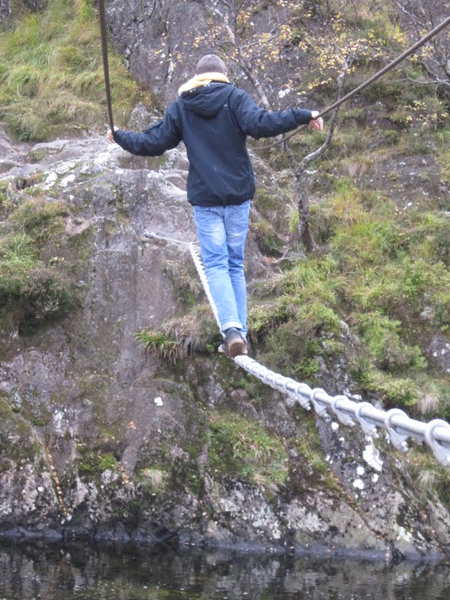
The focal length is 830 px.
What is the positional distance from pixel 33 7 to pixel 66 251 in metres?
8.34

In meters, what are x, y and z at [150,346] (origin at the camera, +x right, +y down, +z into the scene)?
(-0.87, 0.54, 9.59)

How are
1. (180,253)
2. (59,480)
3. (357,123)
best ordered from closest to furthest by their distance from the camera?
(59,480) → (180,253) → (357,123)

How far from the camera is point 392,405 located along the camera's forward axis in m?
9.50

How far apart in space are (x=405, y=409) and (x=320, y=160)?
4761 millimetres

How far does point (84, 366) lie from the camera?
9.61 metres

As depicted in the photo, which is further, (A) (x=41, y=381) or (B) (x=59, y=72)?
(B) (x=59, y=72)

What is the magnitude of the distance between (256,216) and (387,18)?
15.6 feet

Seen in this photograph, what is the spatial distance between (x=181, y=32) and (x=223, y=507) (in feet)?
28.2

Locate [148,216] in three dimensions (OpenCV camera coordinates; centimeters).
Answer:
(-100, -109, 1082)

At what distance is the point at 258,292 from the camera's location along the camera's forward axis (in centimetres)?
1021

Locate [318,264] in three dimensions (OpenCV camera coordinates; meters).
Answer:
(1.23, -0.46, 10.90)

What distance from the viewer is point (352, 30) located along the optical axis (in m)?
12.8

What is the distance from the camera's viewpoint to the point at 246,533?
8.40 metres

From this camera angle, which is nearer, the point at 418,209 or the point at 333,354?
the point at 333,354

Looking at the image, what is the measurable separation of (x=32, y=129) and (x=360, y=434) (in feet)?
23.2

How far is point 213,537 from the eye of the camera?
27.5 ft

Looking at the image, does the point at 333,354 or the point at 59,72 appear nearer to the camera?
the point at 333,354

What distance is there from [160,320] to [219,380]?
106 cm

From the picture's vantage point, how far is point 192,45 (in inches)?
533

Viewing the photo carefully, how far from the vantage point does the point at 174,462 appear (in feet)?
28.8

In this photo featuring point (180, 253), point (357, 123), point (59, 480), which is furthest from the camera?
point (357, 123)

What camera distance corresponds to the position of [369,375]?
9.58 m
